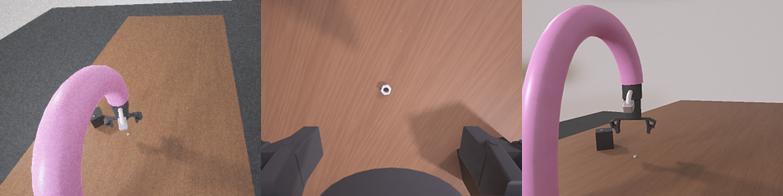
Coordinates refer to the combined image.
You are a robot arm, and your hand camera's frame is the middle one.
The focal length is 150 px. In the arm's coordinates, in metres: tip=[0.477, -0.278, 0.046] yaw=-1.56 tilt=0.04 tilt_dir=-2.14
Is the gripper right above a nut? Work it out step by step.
Nut: at (386, 92)
Spot straight below the gripper: (388, 98)
Gap right in the image ≈ -0.003 m
Gap up in the image ≈ 0.009 m
Image right, in the arm's axes = (cos(yaw), sin(yaw)) = (cos(-1.56), sin(-1.56)) = (0.011, -1.000)
Image up, in the arm's axes = (-sin(yaw), cos(yaw)) = (1.000, 0.011)
Move = gap right × image right + gap up × image up = -0.003 × (0.011, -1.000) + 0.009 × (1.000, 0.011) = (0.009, 0.003) m
New position = tip + move = (0.477, -0.278) + (0.009, 0.003) = (0.486, -0.275) m
Distance to move = √(0.009² + 0.003²) = 0.009 m
Lined up (within 0.02 m)? 0.009 < 0.02, so yes
